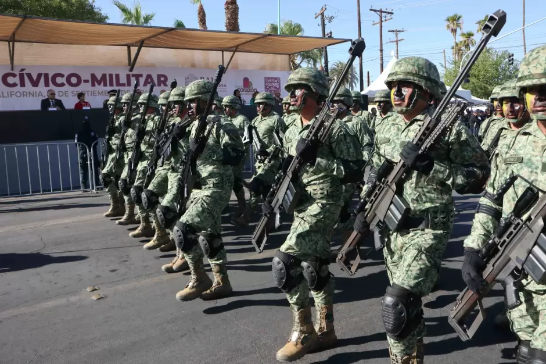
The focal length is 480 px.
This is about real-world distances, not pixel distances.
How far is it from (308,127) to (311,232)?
3.00ft

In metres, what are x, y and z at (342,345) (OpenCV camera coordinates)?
(0.58, 1.38, 4.00)

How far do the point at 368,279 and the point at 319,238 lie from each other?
2.05m

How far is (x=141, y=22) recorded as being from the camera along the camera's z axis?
29141 millimetres

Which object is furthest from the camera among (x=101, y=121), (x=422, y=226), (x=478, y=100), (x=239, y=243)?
(x=478, y=100)

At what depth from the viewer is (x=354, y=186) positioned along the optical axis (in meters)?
6.64

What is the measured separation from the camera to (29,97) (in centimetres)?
1488

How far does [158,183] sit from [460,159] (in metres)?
4.40

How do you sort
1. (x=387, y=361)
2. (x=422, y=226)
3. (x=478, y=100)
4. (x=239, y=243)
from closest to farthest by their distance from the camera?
1. (x=422, y=226)
2. (x=387, y=361)
3. (x=239, y=243)
4. (x=478, y=100)

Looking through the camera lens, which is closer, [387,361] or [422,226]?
[422,226]

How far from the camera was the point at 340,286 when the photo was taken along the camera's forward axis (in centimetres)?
550

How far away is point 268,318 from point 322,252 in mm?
1127

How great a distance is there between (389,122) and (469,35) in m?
55.0

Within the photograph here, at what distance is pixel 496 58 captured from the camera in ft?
134

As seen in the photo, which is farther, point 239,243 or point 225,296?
point 239,243

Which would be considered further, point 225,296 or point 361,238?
point 225,296

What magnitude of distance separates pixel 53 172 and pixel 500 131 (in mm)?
10606

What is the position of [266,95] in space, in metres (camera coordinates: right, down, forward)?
(-0.12, -1.64, 9.01)

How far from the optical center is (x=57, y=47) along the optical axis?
50.9 feet

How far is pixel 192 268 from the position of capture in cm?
512

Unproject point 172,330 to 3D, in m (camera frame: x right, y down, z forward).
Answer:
(-0.93, 1.37, 4.40)

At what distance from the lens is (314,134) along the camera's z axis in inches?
151

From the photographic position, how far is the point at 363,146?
767 centimetres
